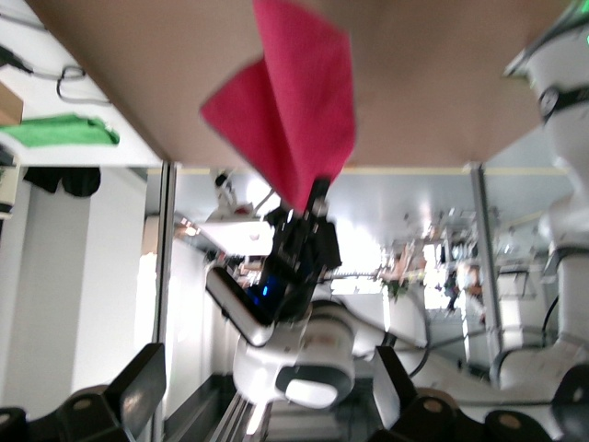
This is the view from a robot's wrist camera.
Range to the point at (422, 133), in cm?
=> Somewhere near 109.4 centimetres.
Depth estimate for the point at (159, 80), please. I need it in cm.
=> I'd say 81.2 centimetres.
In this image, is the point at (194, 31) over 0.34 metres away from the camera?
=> yes
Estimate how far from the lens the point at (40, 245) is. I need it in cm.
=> I'd say 230.3 centimetres.
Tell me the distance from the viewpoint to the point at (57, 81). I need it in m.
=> 0.811 metres or so.
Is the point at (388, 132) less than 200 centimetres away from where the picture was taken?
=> yes
